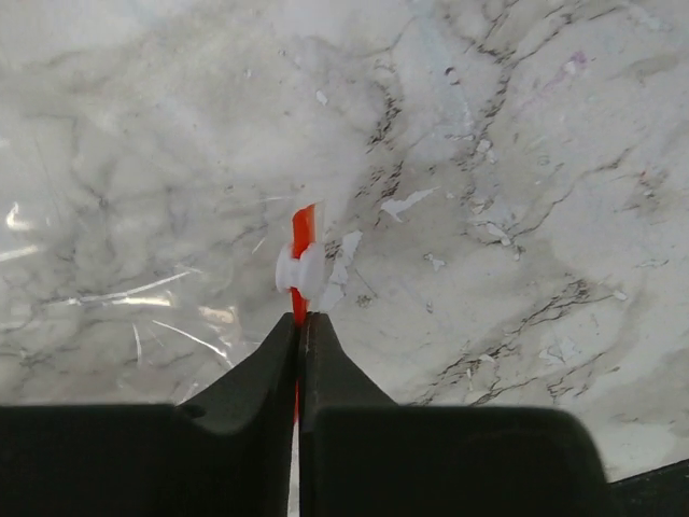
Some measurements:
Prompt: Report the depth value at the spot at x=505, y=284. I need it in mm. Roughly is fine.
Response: 177 mm.

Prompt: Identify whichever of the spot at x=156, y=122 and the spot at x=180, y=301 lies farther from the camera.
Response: The spot at x=180, y=301.

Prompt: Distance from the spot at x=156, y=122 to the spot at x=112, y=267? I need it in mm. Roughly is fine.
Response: 58 mm.

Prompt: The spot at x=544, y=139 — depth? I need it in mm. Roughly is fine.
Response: 154 mm.

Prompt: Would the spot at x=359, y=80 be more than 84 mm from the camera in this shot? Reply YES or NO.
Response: YES.

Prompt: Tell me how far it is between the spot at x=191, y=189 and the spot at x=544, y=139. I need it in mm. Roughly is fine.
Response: 118 mm.

